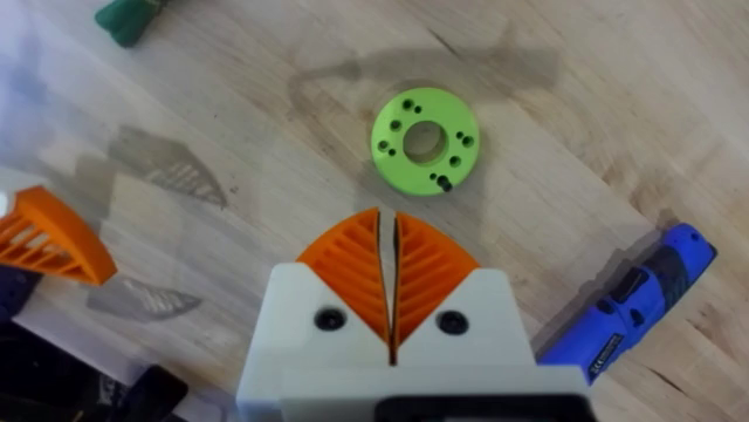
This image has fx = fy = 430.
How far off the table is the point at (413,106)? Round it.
0.02 m.
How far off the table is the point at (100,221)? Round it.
0.00 m.
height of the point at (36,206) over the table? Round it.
0.17 m.
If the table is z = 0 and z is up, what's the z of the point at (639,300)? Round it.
0.04 m.
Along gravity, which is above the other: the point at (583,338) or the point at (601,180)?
The point at (583,338).
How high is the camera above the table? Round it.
0.37 m.
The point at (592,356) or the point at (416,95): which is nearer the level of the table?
The point at (416,95).
